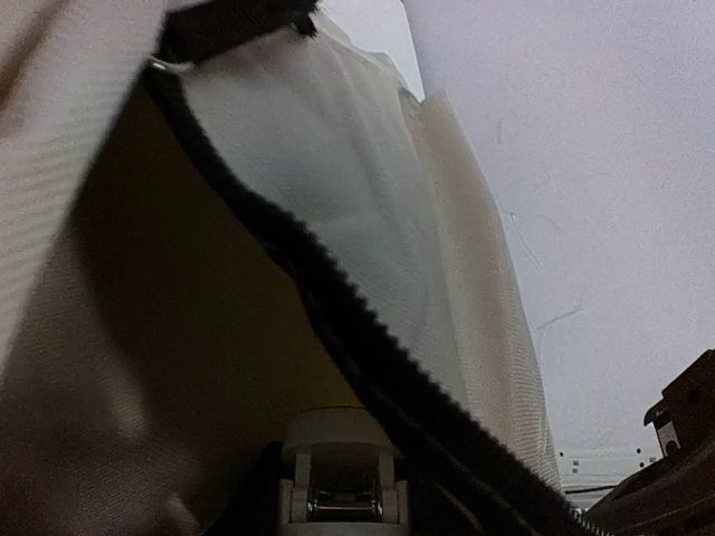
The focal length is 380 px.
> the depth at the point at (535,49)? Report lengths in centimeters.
Estimated at 51.2 cm.
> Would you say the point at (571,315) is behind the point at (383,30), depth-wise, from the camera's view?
yes
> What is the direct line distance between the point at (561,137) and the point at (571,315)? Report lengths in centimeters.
The distance is about 29.9 cm.
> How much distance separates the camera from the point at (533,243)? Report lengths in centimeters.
About 58.5 cm.
